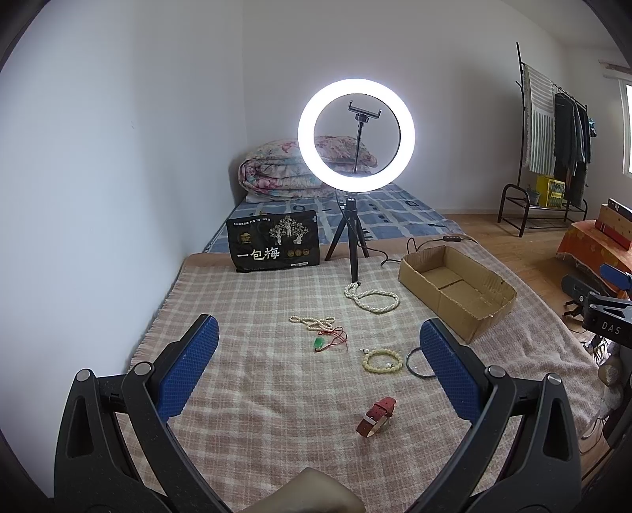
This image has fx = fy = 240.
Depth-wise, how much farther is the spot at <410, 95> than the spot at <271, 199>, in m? 0.20 m.
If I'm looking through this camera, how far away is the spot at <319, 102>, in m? 0.43 m.
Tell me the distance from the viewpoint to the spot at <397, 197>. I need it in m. 1.30 m.
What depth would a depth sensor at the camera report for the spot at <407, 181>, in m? 1.79 m.
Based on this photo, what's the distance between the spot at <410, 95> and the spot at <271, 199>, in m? 1.31 m.
